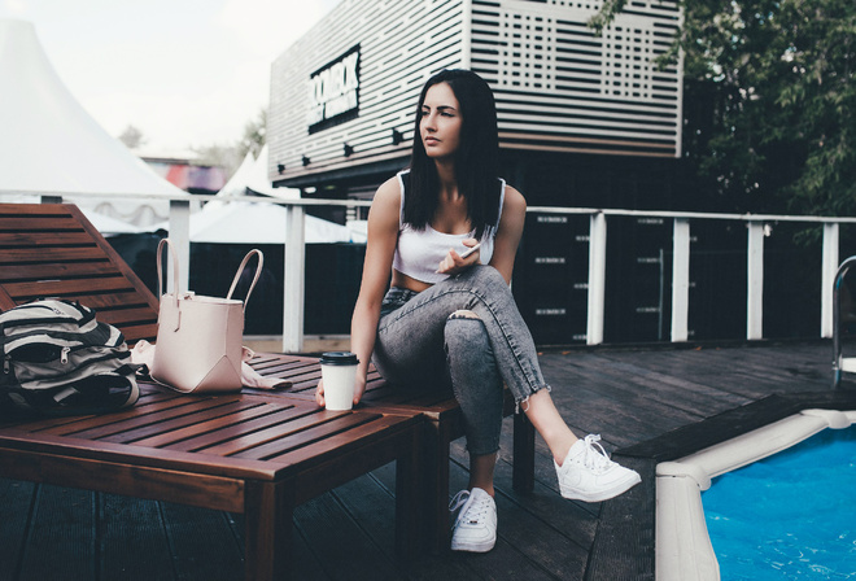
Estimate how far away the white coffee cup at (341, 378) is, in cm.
167.1
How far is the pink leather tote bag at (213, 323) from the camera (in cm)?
179.6
